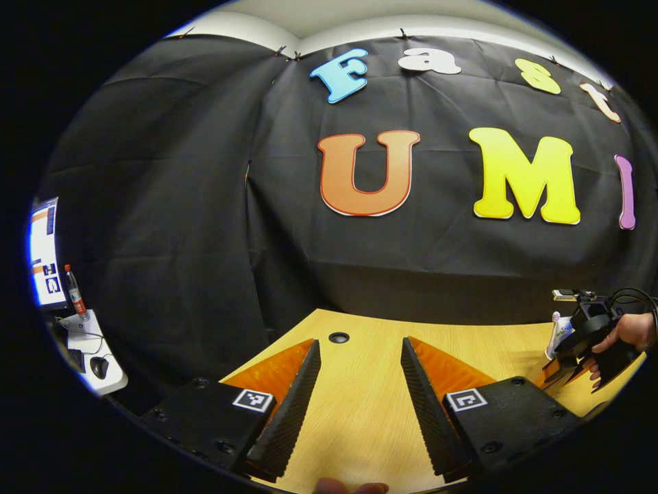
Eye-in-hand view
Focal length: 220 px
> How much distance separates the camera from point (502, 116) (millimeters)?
357 millimeters.
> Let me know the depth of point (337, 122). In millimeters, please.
593 millimeters.
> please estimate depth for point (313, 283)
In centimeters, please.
65.4 centimeters.
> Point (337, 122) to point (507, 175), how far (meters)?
0.539 meters.
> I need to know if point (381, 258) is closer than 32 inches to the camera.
Yes.
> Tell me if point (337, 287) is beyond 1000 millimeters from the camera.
No.
